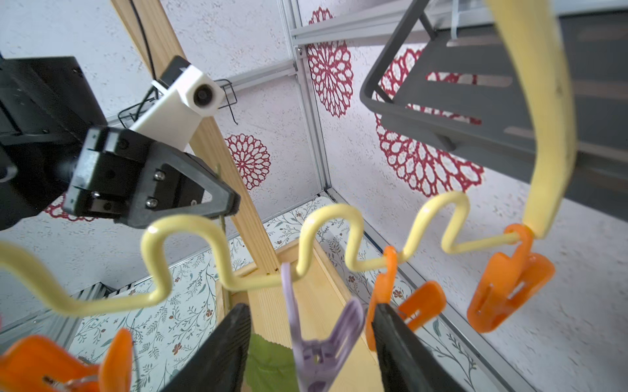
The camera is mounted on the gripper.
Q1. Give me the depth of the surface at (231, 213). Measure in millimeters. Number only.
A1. 174

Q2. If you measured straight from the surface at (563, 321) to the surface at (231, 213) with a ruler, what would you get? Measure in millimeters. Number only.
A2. 385

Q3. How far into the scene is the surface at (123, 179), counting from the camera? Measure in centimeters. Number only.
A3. 16.9

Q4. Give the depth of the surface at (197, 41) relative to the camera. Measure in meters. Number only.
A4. 0.495

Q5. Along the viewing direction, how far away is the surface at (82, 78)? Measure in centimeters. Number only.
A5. 18.7

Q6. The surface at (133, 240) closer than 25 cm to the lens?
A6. no

